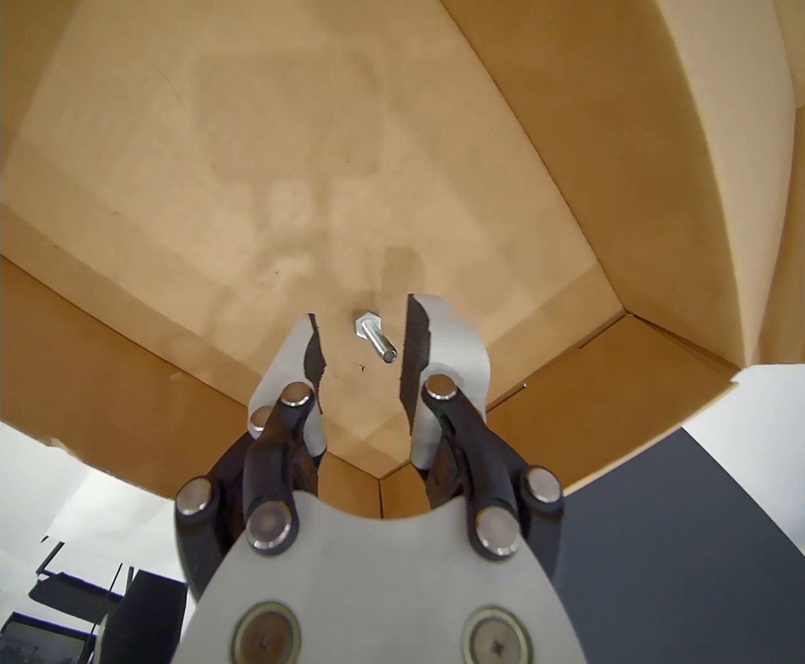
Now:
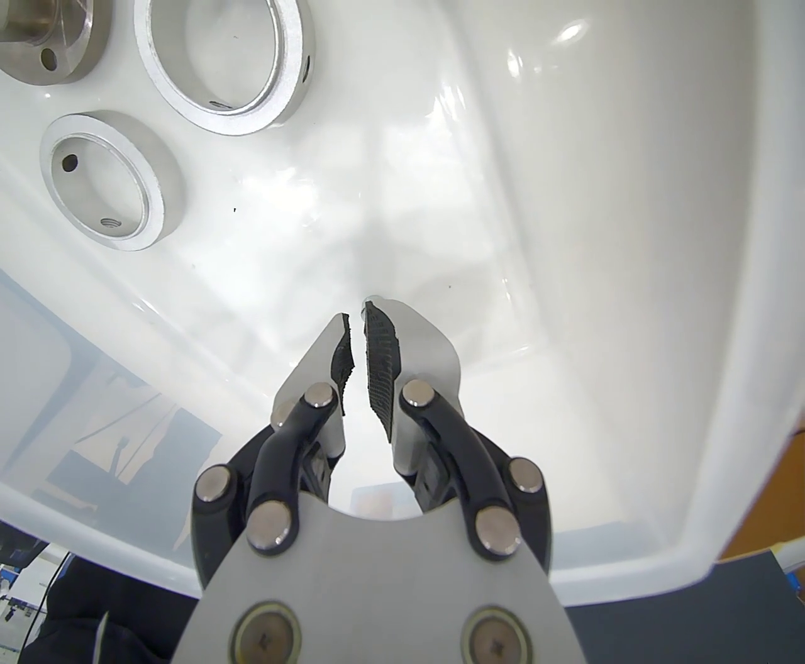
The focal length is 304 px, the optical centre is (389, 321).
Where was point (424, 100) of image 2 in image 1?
out of view
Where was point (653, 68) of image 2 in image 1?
out of view
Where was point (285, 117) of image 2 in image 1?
out of view
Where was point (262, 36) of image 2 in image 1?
out of view
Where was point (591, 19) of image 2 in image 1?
out of view
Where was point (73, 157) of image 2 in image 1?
out of view
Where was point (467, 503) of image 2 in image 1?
on the gripper
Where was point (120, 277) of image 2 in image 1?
out of view
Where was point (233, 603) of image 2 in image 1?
on the gripper
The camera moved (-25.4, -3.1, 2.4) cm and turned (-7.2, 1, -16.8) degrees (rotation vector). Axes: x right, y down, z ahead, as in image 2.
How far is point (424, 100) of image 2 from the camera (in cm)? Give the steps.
Match in image 1: out of view, so can't triangulate
Depth by eye ≈ 9.3 cm
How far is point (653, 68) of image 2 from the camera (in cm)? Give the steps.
Match in image 1: out of view, so can't triangulate
Depth by eye ≈ 8.0 cm
